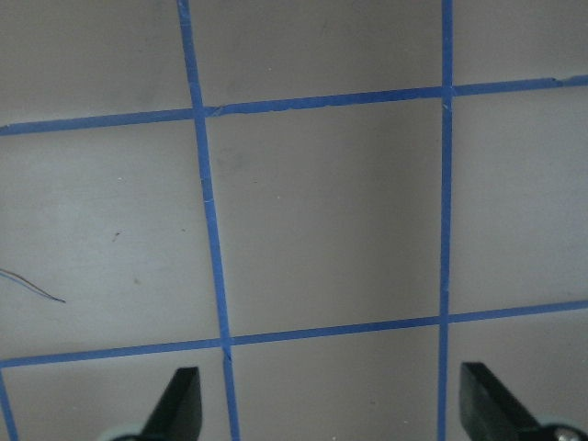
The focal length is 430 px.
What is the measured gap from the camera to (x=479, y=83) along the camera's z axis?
1.351 feet

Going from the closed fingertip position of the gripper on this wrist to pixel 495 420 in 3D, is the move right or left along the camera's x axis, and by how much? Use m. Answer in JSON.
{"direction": "right", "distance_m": 0.044}

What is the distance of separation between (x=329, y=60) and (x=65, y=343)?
0.396 m

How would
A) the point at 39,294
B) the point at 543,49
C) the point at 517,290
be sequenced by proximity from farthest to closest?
the point at 517,290, the point at 39,294, the point at 543,49

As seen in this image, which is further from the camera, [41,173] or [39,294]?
[39,294]

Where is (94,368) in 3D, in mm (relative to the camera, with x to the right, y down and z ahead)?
(-218, 160, 461)

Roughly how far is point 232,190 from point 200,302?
125 mm

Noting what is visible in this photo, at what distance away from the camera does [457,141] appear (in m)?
0.424

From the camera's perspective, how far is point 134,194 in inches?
16.47

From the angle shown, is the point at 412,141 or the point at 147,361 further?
the point at 147,361

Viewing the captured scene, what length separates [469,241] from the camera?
450 mm

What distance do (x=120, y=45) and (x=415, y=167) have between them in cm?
30.0

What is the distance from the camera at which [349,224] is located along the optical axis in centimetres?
43.9

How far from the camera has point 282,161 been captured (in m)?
0.419

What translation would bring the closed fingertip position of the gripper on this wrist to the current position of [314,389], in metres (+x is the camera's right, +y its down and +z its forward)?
(0.009, 0.133, 0.323)

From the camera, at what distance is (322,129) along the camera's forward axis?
414mm

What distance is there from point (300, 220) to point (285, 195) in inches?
1.22

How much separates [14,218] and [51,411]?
0.220 m

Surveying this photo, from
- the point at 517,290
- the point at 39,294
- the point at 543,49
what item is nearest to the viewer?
the point at 543,49

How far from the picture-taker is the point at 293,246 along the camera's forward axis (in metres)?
0.441

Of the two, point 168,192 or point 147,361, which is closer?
point 168,192

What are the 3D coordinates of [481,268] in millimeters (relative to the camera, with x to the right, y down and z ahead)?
(200, 52, 459)

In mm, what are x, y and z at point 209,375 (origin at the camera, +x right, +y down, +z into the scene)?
(-96, 171, 471)

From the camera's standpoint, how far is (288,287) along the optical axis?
452 millimetres

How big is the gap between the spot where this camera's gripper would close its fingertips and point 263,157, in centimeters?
28.7

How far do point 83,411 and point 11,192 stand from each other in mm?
250

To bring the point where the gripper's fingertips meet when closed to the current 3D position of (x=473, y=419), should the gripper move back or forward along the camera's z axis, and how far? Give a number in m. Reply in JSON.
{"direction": "back", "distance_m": 0.026}
